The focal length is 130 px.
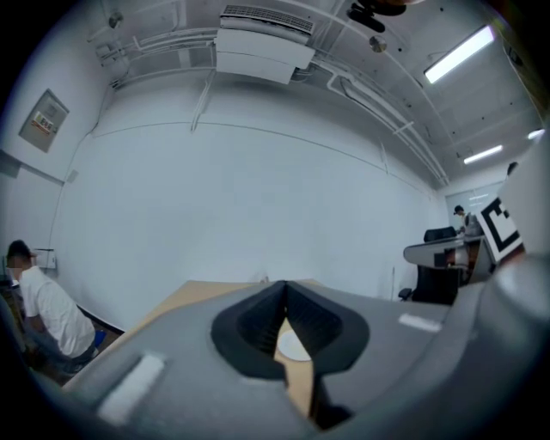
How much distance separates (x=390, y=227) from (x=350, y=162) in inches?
42.86

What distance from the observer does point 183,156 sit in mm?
949

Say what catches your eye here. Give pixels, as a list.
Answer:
- plate (291, 346)

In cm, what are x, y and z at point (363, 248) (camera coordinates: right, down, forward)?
(95.0, 34.2, 129.9)

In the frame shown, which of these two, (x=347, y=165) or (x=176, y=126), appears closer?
(x=176, y=126)

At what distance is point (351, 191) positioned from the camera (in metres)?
1.37

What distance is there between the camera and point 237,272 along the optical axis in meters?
0.92

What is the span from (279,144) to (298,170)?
0.34m

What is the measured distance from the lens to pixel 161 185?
2.843ft

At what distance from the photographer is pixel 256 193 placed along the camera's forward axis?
106.0 centimetres

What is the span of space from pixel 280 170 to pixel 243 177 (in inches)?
13.58

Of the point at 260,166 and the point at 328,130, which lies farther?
the point at 328,130

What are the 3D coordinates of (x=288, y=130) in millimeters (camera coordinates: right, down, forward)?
(105, -984, 1277)

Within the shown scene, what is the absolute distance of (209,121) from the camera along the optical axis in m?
1.06

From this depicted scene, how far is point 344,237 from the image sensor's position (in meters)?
1.24

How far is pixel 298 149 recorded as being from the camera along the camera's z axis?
126.3cm

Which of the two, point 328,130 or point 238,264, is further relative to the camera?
point 328,130

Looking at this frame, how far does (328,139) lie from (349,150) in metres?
0.34
